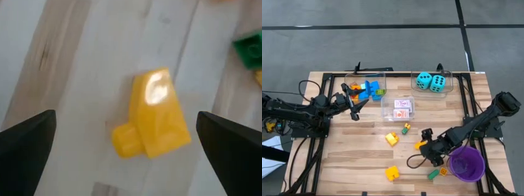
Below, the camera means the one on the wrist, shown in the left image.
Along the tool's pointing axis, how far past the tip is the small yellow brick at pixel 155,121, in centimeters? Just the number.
4.2
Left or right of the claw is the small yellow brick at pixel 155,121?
right
